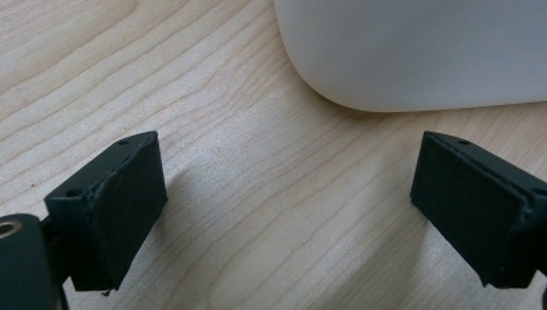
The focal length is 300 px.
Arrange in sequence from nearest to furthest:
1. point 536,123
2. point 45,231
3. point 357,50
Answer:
1. point 45,231
2. point 357,50
3. point 536,123

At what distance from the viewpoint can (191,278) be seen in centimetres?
10.0

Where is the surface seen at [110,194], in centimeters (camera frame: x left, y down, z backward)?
(3.7, 0.9, -6.7)

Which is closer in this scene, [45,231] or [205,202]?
[45,231]

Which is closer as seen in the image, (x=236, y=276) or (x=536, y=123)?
(x=236, y=276)

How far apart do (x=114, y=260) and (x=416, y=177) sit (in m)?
0.094

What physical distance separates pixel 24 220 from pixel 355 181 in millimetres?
99

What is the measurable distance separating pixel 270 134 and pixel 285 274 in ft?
0.171

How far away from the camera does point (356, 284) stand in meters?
0.103

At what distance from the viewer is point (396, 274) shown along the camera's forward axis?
0.346 feet

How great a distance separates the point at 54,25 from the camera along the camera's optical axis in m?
0.131

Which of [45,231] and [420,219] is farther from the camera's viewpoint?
[420,219]

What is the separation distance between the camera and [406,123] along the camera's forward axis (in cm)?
12.6

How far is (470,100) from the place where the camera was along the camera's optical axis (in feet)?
0.347

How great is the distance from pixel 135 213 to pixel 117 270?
1.4 centimetres

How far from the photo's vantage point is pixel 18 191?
4.09 inches

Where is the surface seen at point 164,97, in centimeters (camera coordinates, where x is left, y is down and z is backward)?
(4.4, -2.3, -12.1)

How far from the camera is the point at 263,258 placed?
0.104 m

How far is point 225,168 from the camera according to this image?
0.113m

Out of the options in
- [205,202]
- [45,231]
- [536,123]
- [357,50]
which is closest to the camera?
[45,231]

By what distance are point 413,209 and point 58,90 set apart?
0.147 meters

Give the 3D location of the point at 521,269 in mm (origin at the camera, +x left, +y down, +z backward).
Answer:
(-55, 25, -66)

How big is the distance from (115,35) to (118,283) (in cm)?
10.8
